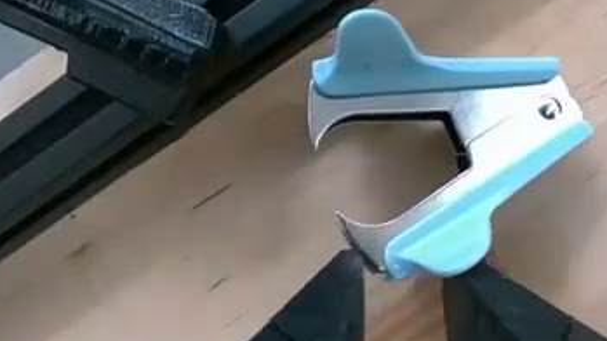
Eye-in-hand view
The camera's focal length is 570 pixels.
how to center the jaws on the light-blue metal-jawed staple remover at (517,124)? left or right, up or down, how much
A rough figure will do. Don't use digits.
two centimetres right; three centimetres up
